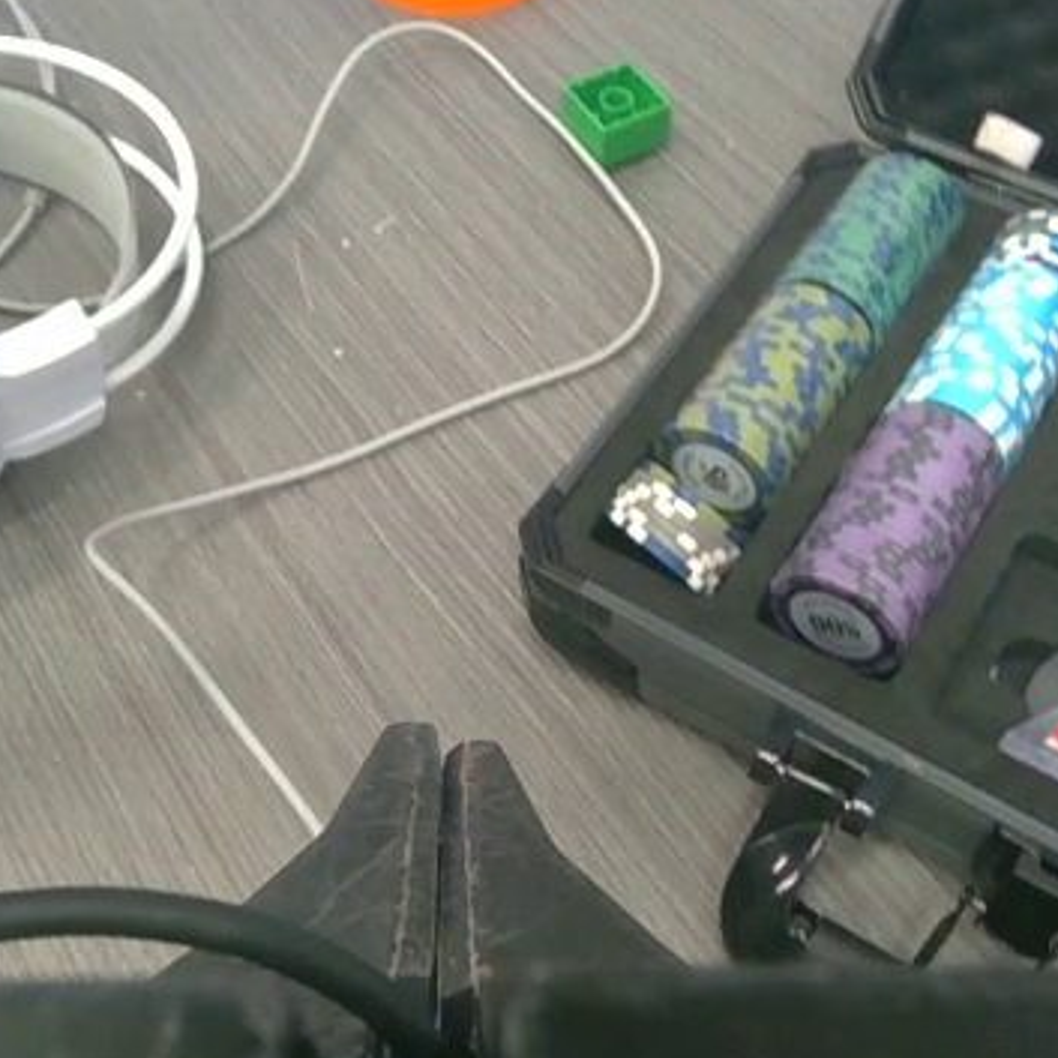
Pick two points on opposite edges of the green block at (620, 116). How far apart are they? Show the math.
Real size ≈ 4.1 cm
Edges: (587, 78), (652, 152)
Apparent size = sqrt((652 - 587)^2 + (152 - 78)^2) = 98 px
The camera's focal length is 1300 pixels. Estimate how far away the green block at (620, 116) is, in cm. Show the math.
Distance from the camera = focal length * real size / apparent size = 1300 * 4.1 / 98 = 54.4 cm
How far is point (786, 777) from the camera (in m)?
0.34
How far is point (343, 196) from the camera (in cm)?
51.7
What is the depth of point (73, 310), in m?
0.42
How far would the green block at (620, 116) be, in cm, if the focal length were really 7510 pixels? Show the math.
Distance from the camera = focal length * real size / apparent size = 7510 * 4.1 / 98 = 314.2 cm
